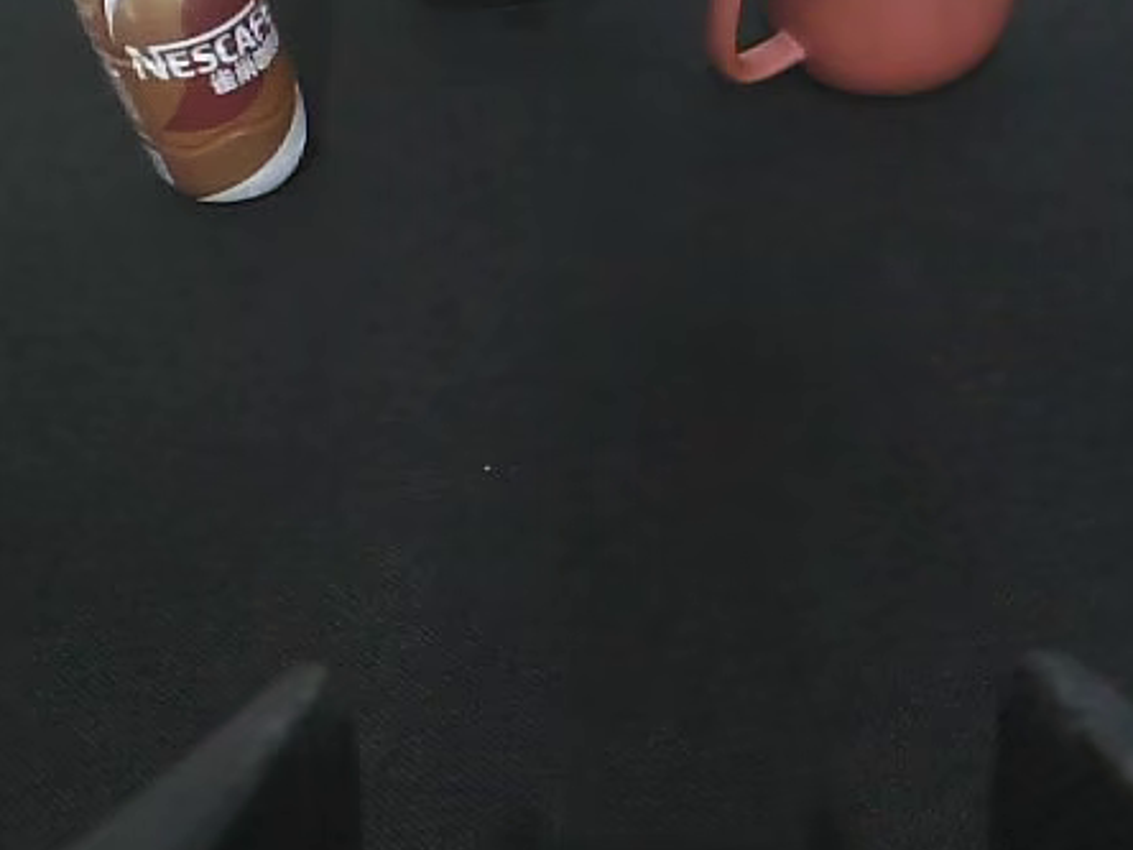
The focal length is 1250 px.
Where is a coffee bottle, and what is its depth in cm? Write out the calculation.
Pixel: (190, 57)
Edge pixels: (111, 80), (276, 27)
Span in the image = √((276 - 111)² + (80 - 27)²) = 173 px
Physical span ≈ 4.5 cm
Distance from the camera = focal length × physical span / span in the image = 1250 × 4.5 / 173 = 32.5 cm
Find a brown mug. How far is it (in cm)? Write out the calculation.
Pixel: (879, 1)
Edge pixels: (708, 12), (1011, 12)
Span in the image = 1011 - 708 = 303 px
Physical span ≈ 8.9 cm
Distance from the camera = focal length × physical span / span in the image = 1250 × 8.9 / 303 = 36.7 cm
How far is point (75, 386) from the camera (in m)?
0.334
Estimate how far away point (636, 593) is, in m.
0.281
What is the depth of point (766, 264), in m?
0.341
